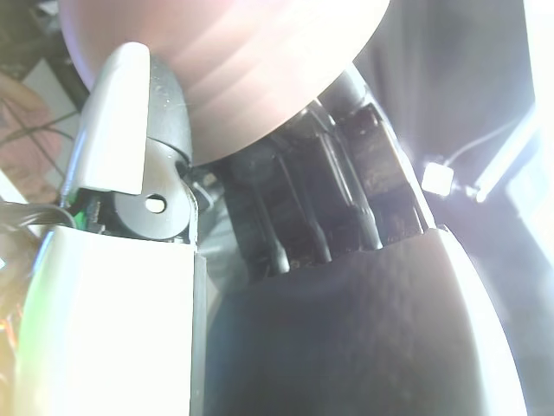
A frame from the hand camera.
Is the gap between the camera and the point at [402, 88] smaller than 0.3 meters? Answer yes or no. No
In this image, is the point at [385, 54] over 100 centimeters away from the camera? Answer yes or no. No
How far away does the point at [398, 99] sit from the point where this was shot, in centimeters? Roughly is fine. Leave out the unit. 78
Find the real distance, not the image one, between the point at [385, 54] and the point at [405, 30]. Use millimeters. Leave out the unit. 67
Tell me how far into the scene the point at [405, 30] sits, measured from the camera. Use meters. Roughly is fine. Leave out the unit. 0.70
